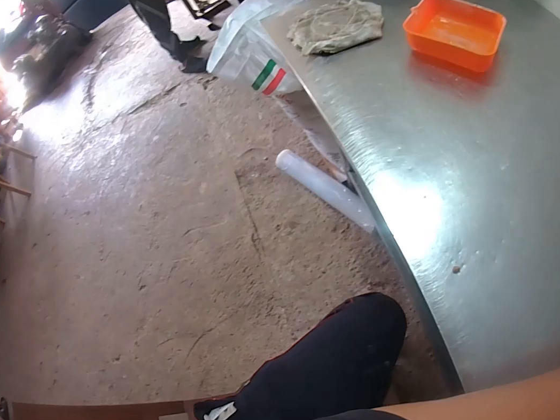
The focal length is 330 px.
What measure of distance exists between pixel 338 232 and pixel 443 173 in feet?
2.824

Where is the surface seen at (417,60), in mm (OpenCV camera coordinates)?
(222, -242, 458)

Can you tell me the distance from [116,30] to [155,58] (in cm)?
145.2

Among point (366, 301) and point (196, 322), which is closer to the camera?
point (366, 301)

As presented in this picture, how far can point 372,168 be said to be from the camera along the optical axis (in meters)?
0.406

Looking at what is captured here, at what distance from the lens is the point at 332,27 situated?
53.8 centimetres

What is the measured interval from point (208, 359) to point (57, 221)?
4.625 feet

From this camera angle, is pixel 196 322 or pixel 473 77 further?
pixel 196 322

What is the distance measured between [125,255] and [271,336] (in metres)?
0.839

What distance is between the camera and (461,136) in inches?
15.02

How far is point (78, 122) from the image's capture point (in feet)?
7.574

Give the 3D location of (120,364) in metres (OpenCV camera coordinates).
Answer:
(-0.697, 0.672, 1.199)

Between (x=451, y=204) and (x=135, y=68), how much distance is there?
108.28 inches

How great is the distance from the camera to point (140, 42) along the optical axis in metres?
2.639

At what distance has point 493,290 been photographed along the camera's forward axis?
28.7cm

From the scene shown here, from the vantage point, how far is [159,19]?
5.593 ft

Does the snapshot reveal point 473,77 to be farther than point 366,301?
No

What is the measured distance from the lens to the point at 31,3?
2.366 metres

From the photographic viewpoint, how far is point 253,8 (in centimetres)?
85.8

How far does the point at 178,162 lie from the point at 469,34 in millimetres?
1464

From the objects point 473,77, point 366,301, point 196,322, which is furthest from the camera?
point 196,322

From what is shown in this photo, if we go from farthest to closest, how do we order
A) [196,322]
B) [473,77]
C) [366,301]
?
[196,322], [366,301], [473,77]

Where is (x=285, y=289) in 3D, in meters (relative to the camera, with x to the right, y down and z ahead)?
(0.022, 0.290, 1.180)
